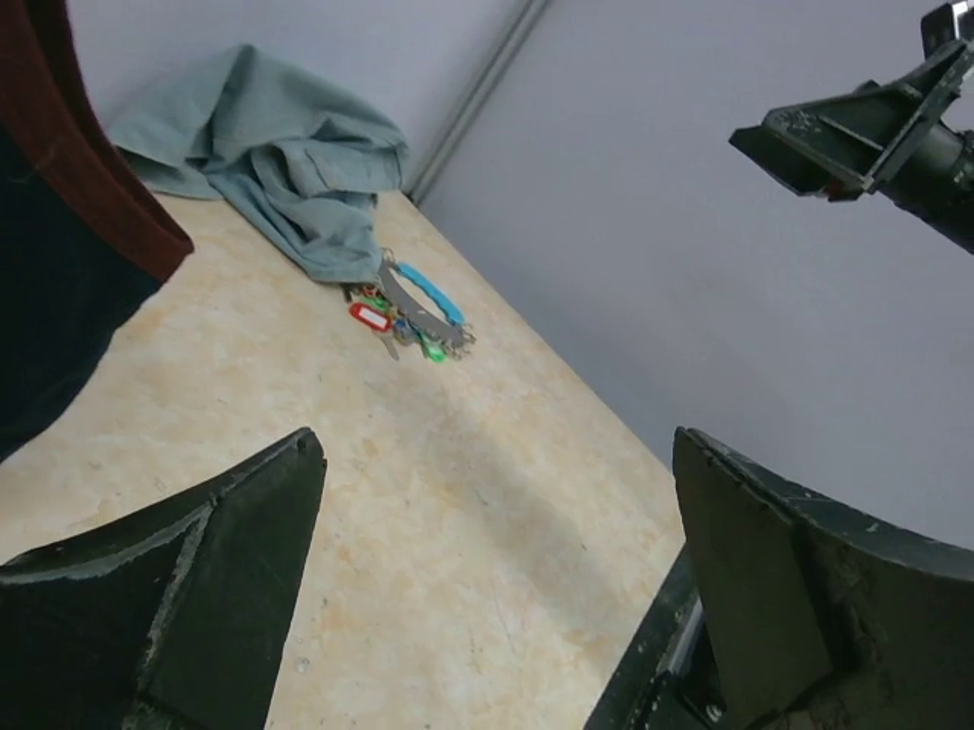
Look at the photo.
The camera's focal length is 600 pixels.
How long does the grey cloth measure from end to end? Roughly is fine. Tell me briefly. -> That's around 27 centimeters.
I'm curious how wide the grey cloth is. Roughly is fine. Tell me briefly. -> About 17 centimeters, judging by the image.
Taking depth into account, what's the distance between the red tag at (x=362, y=312) and the grey cloth at (x=254, y=133)? Roughly is fine. Tell me briefly. -> approx 22 centimeters
